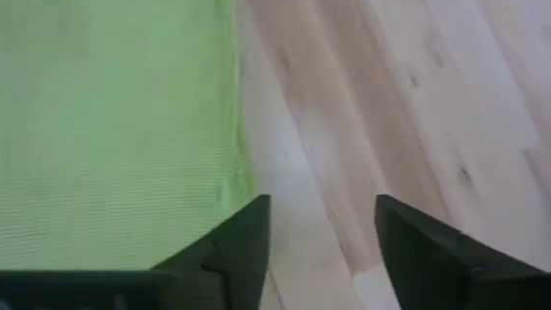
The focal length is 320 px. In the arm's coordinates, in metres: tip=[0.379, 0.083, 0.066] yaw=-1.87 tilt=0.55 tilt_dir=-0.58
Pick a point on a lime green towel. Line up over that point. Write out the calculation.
Lime green towel: pixel (115, 174)
Going straight down, the gripper lands at: (286, 204)
Gap right in the picture ~ -0.098 m
Gap up in the picture ~ 0.016 m
Picture right, in the arm's axes = (cos(yaw), sin(yaw)) = (cos(-1.87), sin(-1.87)) = (-0.295, -0.956)
Picture up, in the arm's axes = (-sin(yaw), cos(yaw)) = (0.956, -0.295)
Move = gap right * picture right + gap up * picture up = -0.098 * (-0.295, -0.956) + 0.016 * (0.956, -0.295) = (0.044, 0.089) m
New position = tip + move = (0.379, 0.083) + (0.044, 0.089) = (0.423, 0.172) m
Distance to move = sqrt(0.044**2 + 0.089**2) = 0.099 m
Lined up to begin with (within 0.02 m)? 0.099 >= 0.02, so no
